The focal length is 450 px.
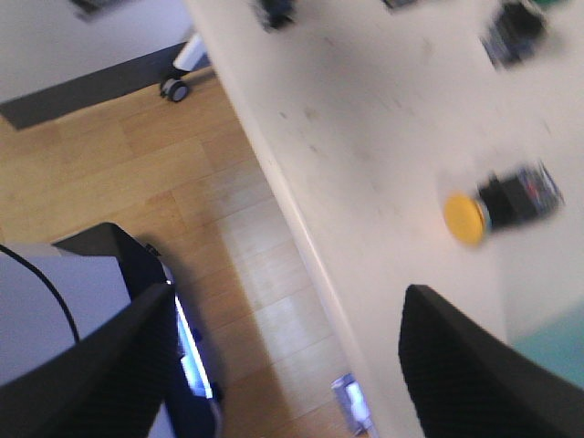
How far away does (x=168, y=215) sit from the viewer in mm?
1161

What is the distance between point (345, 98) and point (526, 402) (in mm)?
344

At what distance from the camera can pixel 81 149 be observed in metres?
1.199

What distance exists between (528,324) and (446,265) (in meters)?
0.069

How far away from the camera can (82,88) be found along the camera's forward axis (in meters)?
1.162

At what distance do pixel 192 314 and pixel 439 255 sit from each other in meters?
0.852

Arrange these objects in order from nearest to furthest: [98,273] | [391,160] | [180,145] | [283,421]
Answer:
[391,160]
[98,273]
[283,421]
[180,145]

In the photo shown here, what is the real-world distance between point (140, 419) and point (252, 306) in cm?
103.8

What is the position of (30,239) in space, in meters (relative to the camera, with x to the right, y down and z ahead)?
(-0.635, 0.076, 1.112)

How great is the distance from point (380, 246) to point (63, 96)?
1.084m

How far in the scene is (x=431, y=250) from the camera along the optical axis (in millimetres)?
346

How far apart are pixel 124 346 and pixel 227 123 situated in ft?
3.955

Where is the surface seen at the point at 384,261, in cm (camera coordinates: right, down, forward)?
(7.2, 4.0, 34.1)

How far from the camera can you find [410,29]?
1.353 feet

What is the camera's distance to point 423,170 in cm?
36.8

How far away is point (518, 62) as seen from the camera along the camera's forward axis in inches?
15.95

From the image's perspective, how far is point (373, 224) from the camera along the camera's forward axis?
1.151ft

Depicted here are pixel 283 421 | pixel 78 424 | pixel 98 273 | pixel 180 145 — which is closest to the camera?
pixel 78 424

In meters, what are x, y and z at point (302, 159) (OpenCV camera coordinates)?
(0.011, -0.040, 0.366)

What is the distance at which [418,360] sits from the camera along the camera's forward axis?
10.3 centimetres

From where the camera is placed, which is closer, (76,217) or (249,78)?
(249,78)

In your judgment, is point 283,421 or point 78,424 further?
point 283,421

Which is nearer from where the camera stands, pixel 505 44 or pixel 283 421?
pixel 505 44
